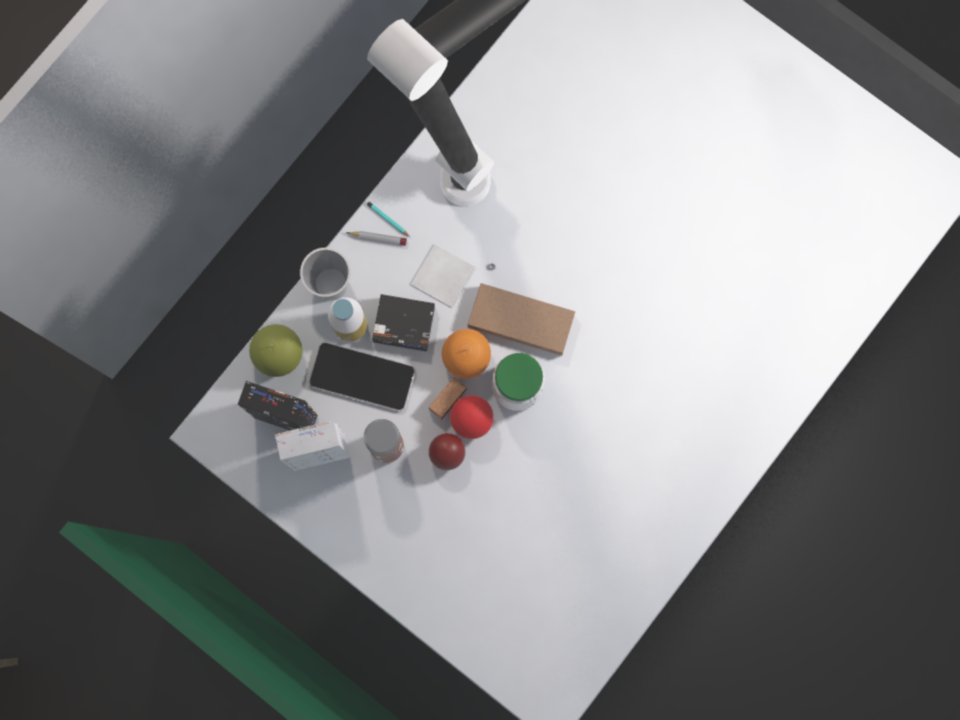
Can you tell how far the cup @ (326,273) is from the camera?
Options: 387 cm | 232 cm | 647 cm | 1080 cm
232 cm
Find the distance between the box @ (521,319) and the camera.
Options: 228 cm | 429 cm | 807 cm | 121 cm
228 cm
Which is closest to the camera between point (478,180) and point (231,303)?
Options: point (231,303) | point (478,180)
point (478,180)
Point (324,297) closer than point (186,329)?
Options: Yes | No
Yes
